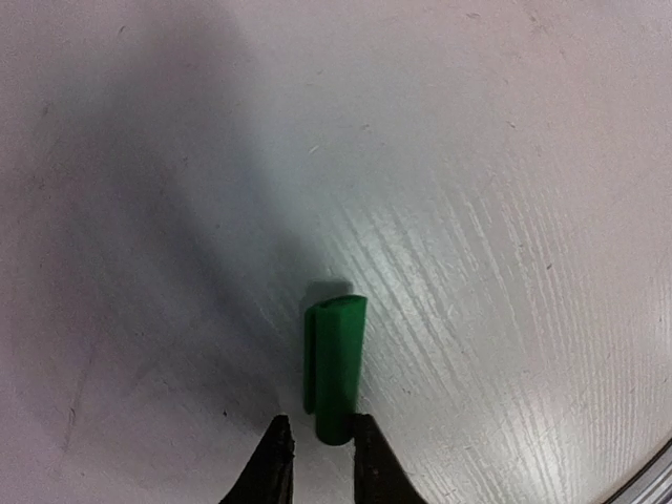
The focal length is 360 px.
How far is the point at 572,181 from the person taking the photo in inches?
3.61

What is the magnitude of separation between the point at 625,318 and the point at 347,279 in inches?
4.48

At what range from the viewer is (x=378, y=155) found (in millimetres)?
85

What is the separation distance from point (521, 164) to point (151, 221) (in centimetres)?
10.1

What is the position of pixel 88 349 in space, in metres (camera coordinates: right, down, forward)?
(-0.070, 0.031, 0.087)

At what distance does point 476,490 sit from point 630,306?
9.5 cm

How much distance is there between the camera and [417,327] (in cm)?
9.4

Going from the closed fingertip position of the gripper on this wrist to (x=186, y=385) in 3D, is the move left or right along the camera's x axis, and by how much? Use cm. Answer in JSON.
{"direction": "left", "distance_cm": 4.0}

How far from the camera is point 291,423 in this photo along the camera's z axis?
96 mm

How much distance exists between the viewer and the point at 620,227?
97 millimetres

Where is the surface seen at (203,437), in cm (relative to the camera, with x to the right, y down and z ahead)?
(-3.8, 5.9, 9.4)

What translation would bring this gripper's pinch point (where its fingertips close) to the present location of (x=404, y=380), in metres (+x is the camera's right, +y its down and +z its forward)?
(0.022, -0.013, 0.003)

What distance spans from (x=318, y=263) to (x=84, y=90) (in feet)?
0.259

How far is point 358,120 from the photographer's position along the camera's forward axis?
0.273 feet

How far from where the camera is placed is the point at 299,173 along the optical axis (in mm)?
84

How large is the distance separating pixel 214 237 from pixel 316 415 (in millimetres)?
56

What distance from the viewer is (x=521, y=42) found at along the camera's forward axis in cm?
8.3

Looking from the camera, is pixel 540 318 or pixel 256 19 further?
pixel 540 318

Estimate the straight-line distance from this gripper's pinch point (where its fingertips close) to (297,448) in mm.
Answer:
15

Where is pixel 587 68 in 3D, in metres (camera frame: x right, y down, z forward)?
(0.086, -0.058, 0.086)

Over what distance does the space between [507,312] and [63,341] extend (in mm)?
135

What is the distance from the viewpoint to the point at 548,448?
111 mm

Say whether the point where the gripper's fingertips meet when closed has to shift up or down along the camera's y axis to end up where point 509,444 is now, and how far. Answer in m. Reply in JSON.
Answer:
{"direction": "down", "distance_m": 0.022}
